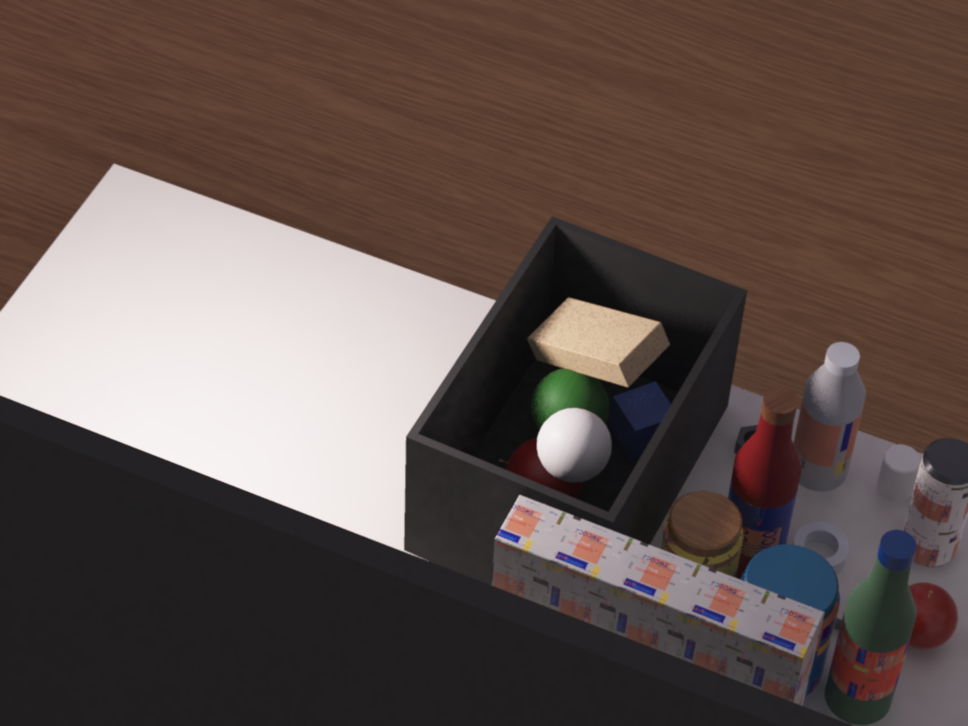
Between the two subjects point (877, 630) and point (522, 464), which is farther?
point (522, 464)

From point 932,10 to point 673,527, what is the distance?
2248 millimetres

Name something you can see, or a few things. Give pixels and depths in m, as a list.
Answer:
- can (939,502): 2.320 m
- box (598,341): 2.341 m

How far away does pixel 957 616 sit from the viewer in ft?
7.599

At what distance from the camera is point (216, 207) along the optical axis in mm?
2661

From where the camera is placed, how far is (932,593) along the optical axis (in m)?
2.311

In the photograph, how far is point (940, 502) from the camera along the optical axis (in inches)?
91.35

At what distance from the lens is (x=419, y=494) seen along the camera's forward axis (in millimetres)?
2314

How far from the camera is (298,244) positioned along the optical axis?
263.2cm

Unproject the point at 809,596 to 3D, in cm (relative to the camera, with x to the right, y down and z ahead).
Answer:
(27.9, 20.0, 221.3)

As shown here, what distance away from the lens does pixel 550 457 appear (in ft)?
7.533

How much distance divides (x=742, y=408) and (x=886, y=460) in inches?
6.45

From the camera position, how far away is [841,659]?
7.331 feet

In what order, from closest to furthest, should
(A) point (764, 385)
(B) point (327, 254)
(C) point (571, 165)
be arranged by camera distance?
(B) point (327, 254)
(A) point (764, 385)
(C) point (571, 165)

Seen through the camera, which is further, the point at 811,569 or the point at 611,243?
the point at 611,243

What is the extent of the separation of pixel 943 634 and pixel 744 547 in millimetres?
193

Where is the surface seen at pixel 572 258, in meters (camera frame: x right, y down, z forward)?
(0.084, -0.099, 2.453)

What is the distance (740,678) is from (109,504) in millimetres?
647
